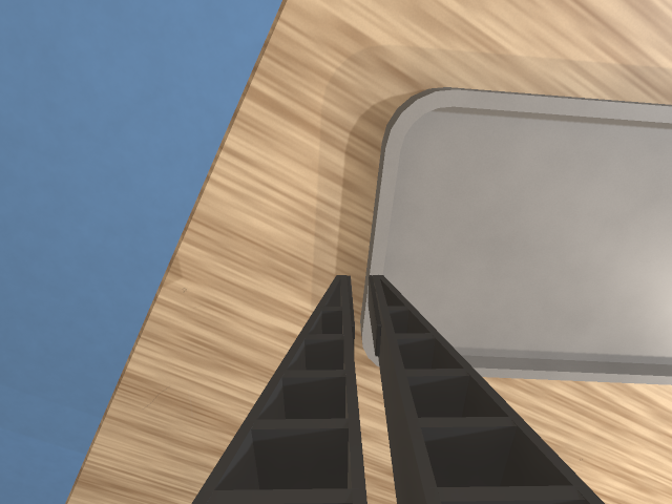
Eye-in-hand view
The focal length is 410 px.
[request] Find the distance between the tray located at column 531, row 231 and the camera.
Options: 37.0 inches | 8.6 inches | 76.8 inches | 17.8 inches
[reply] 8.6 inches
[request] Find the distance between the spot at pixel column 75, row 46 and the camera.
Options: 81.0 inches | 39.2 inches
[reply] 39.2 inches
[request] Find the distance between the spot at pixel column 81, row 335 and the camera.
Options: 18.9 inches | 26.8 inches | 54.2 inches | 38.1 inches
[reply] 54.2 inches
[request] Find the distance between the spot at pixel column 150, row 212 and the camera.
Options: 300.0 inches | 161.4 inches | 46.7 inches | 86.9 inches
[reply] 46.7 inches
[request] Find the distance between the spot at pixel column 244, row 78 and the camera.
Options: 40.7 inches | 16.2 inches | 25.7 inches | 10.3 inches
[reply] 40.7 inches
[request] Find the distance between the spot at pixel column 492, row 333 and the camera.
Options: 9.7 inches | 4.8 inches
[reply] 9.7 inches
[request] I'd like the distance from the camera to the spot at pixel column 320, row 240.
Options: 8.7 inches | 14.6 inches
[reply] 8.7 inches
[request] I need to know if the spot at pixel column 508, row 114 is closer than 10 inches to the camera.
Options: Yes | No
[reply] Yes
